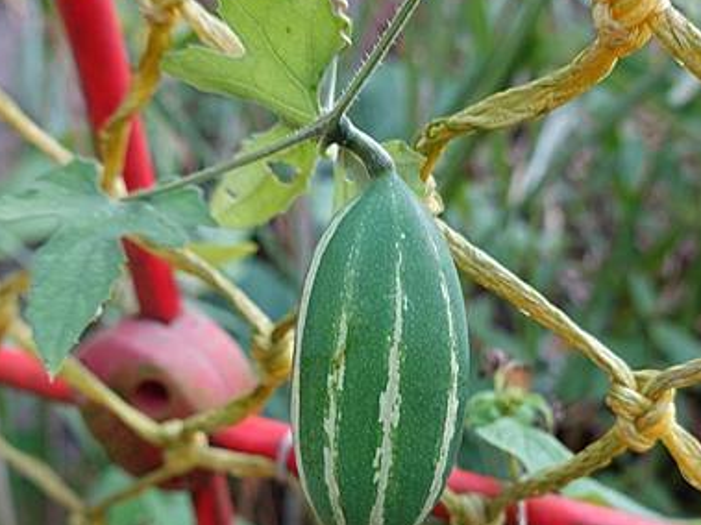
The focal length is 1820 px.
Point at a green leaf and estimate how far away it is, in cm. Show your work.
Location: (84, 244)
Edges: (24, 311), (195, 187)
Size in pixels = √((195 - 24)² + (311 - 187)²) = 211 px
Real size ≈ 3.7 cm
Distance = focal length × real size / size in pixels = 1820 × 3.7 / 211 = 31.9 cm
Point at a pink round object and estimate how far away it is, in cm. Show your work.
Location: (159, 379)
Edges: (87, 426), (228, 335)
Size in pixels = √((228 - 87)² + (426 - 335)²) = 168 px
Real size ≈ 3.6 cm
Distance = focal length × real size / size in pixels = 1820 × 3.6 / 168 = 39.0 cm
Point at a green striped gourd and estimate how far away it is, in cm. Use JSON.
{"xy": [380, 372], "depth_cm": 27.3}
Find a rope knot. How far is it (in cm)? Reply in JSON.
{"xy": [627, 0], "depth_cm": 27.5}
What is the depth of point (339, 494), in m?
0.281
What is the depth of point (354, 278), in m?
0.273
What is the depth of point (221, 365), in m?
0.397
